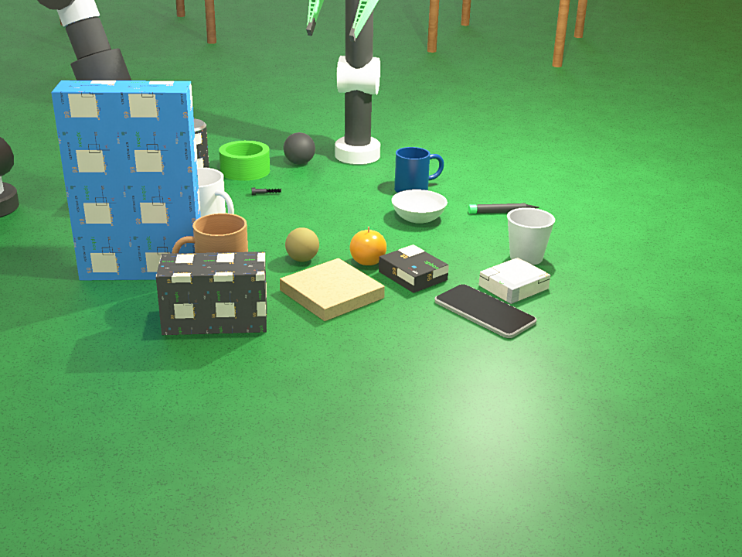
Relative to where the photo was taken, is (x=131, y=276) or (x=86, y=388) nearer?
(x=86, y=388)

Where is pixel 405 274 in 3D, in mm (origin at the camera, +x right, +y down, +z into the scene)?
(55, -7, 1443)

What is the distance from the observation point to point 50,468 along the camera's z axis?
1058 mm

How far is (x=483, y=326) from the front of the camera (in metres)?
1.353

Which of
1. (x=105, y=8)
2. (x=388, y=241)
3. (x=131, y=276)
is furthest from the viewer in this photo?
(x=105, y=8)

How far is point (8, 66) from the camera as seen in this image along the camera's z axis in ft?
8.209

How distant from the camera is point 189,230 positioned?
1422 millimetres

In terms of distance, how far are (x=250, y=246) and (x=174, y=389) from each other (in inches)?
16.82

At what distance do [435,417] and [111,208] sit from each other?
0.607 m

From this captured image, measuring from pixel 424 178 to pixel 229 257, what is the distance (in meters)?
0.571

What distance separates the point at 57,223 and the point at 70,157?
31.7 cm

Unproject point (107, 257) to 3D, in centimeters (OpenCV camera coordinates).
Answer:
(-41.7, -3.4, 143.6)

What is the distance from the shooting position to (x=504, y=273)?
1.451 meters

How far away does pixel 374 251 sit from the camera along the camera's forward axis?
1488 millimetres

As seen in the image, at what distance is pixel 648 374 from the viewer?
1.257 meters

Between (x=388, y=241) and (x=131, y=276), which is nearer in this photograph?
(x=131, y=276)

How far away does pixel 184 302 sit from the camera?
1292 mm
